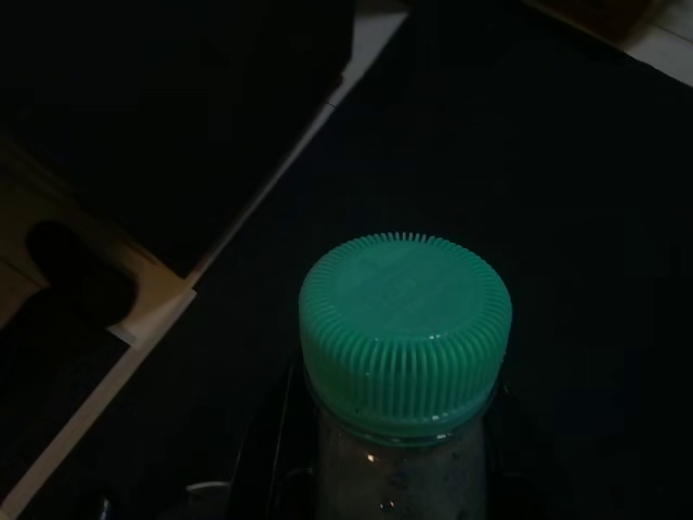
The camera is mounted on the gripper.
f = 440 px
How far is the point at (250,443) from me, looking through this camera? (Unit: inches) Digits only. 2.8
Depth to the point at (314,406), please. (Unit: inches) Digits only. 2.9
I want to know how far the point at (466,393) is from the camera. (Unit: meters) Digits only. 0.063
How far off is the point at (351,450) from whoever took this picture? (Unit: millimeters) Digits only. 71
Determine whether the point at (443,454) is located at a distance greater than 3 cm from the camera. yes
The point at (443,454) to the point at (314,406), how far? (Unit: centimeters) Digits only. 2.2
